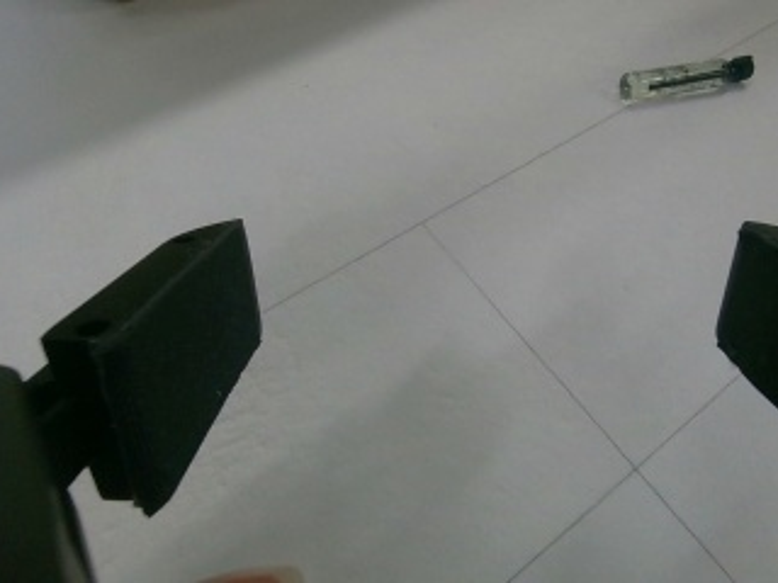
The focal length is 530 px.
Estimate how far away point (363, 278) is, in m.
0.15
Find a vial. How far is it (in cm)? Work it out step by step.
Pixel: (684, 78)
Opposite edges: (618, 90), (752, 69)
Size in the image = sqrt((752 - 618)**2 + (90 - 69)**2) = 136 px
Physical size ~ 5.3 cm
Distance from the camera = focal length * physical size / size in the image = 530 * 5.3 / 136 = 20.7 cm
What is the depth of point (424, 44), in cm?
21.0
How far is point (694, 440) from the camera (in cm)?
13.5
